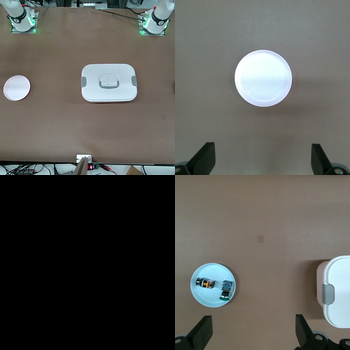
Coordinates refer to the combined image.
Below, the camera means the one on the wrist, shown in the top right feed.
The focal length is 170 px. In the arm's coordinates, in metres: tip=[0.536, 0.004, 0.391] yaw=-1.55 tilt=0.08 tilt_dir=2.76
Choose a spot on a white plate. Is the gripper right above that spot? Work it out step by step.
White plate: at (262, 78)
Spot straight below the gripper: (274, 83)
Error right in the image ≈ -0.041 m
Error up in the image ≈ 0.017 m
Image right, in the arm's axes = (cos(yaw), sin(yaw)) = (cos(-1.55), sin(-1.55)) = (0.021, -1.000)
Image up, in the arm's axes = (-sin(yaw), cos(yaw)) = (1.000, 0.021)
Move = error right · image right + error up · image up = -0.041 · (0.021, -1.000) + 0.017 · (1.000, 0.021) = (0.016, 0.041) m
New position = tip + move = (0.536, 0.004) + (0.016, 0.041) = (0.552, 0.045) m
Length of the move = √(0.016² + 0.041²) = 0.044 m
Lined up (within 0.02 m)? 0.044 ≥ 0.02, so no
